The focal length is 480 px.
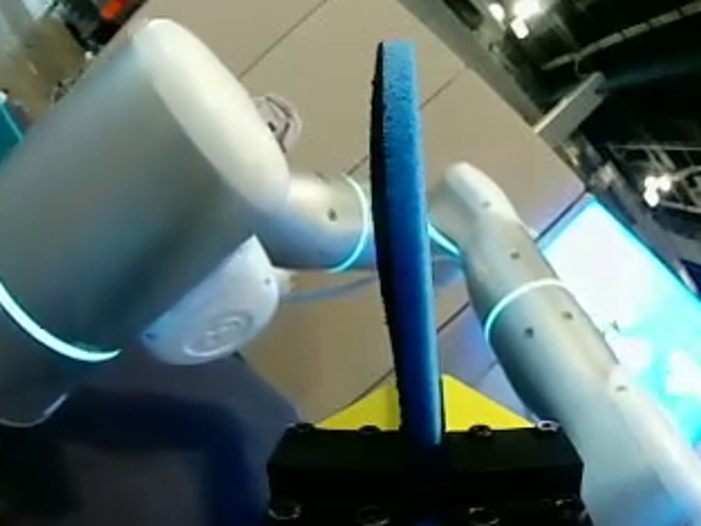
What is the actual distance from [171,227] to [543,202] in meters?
2.044

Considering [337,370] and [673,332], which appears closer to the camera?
[673,332]

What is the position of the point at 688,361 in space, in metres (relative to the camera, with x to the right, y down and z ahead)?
(1.236, 0.421, 1.425)

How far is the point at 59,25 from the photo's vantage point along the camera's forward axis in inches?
124.53

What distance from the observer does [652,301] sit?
153.6 centimetres

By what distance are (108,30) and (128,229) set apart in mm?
4265

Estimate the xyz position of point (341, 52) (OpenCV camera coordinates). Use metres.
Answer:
(-0.066, -0.993, 2.104)

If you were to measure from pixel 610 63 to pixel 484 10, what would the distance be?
8.608 feet

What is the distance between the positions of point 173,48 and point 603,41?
7.823m

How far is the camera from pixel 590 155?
24.520ft

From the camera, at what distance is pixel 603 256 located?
1657 mm

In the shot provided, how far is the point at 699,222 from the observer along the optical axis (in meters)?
6.846

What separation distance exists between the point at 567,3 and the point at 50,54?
6.947m

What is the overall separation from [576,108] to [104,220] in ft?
25.773

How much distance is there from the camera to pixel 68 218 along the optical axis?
0.145 metres

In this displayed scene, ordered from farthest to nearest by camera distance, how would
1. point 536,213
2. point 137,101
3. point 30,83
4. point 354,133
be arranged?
point 30,83, point 354,133, point 536,213, point 137,101

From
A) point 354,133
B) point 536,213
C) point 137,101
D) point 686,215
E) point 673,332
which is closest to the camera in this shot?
point 137,101

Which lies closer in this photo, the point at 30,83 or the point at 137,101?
the point at 137,101

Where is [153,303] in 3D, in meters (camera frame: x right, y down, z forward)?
(-0.076, 0.017, 0.171)

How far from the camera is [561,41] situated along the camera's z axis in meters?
6.889

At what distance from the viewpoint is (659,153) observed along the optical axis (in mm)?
6601

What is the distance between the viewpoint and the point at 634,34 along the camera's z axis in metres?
5.320

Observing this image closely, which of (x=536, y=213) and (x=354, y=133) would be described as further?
(x=354, y=133)
